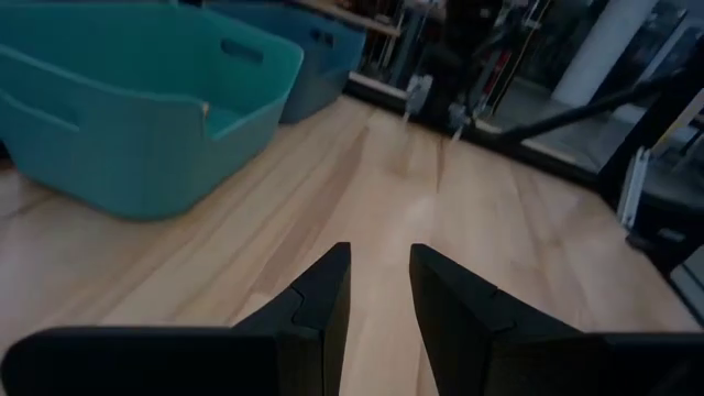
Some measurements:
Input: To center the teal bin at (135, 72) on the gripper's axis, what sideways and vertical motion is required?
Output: 26.3 cm left, 5.7 cm up.
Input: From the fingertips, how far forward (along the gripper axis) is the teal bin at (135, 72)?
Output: Roughly 33.5 cm.
